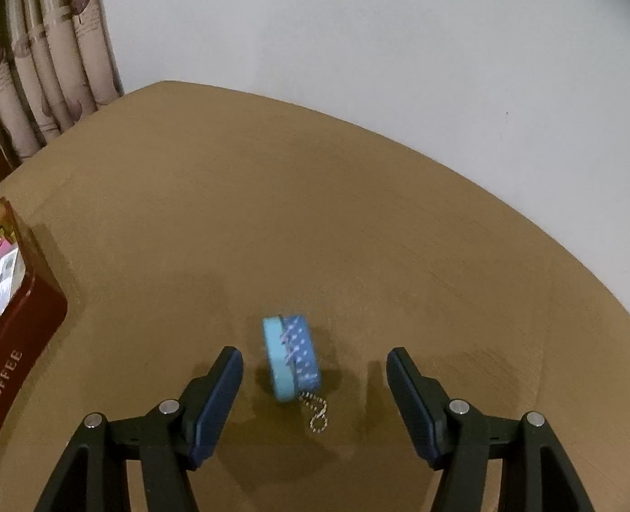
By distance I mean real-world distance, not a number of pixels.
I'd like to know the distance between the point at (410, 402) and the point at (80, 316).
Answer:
24.1 centimeters.
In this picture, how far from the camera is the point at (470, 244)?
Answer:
20.4 centimeters.
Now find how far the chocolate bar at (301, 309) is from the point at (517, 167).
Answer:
I can't spot any chocolate bar.
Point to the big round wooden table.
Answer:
(364, 216)
